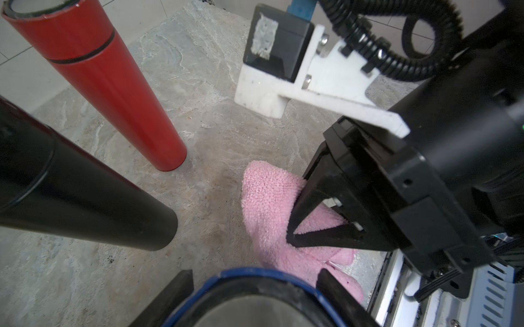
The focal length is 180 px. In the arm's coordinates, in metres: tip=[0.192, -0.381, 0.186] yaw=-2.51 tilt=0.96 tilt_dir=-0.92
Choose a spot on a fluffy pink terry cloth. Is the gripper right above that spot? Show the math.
Fluffy pink terry cloth: pixel (271, 187)
Spot straight below the gripper: (254, 274)
Gap right in the picture ≈ 0.012 m
Gap up in the picture ≈ 0.057 m
Picture right, in the arm's axes = (cos(yaw), sin(yaw)) = (cos(-2.51), sin(-2.51)) = (-0.807, -0.590)
Picture up, in the arm's axes = (-sin(yaw), cos(yaw)) = (0.590, -0.807)
Move = gap right * picture right + gap up * picture up = 0.012 * (-0.807, -0.590) + 0.057 * (0.590, -0.807) = (0.024, -0.053) m
Target = tip + move = (0.192, -0.381) + (0.024, -0.053) = (0.216, -0.434) m
Length of the move = sqrt(0.024^2 + (-0.053)^2) = 0.058 m
Lined up (within 0.02 m)? 0.058 >= 0.02, so no
